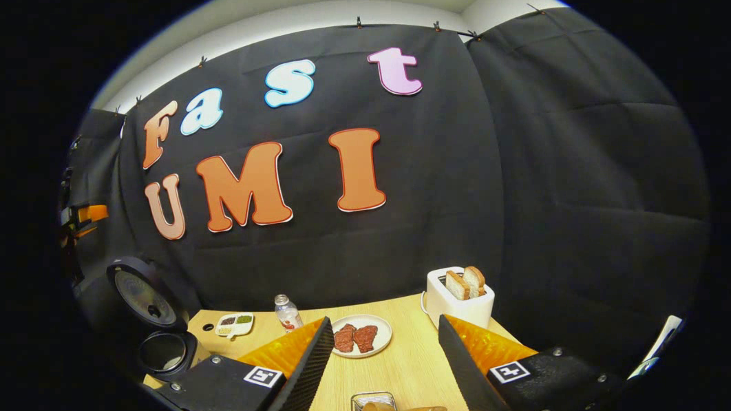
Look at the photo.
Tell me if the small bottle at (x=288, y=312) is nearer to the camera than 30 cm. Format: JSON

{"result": false}

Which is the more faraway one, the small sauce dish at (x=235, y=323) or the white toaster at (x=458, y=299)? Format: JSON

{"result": "small sauce dish"}

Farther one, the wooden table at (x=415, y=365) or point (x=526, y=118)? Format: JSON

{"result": "point (x=526, y=118)"}

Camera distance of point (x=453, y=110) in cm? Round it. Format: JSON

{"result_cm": 68}

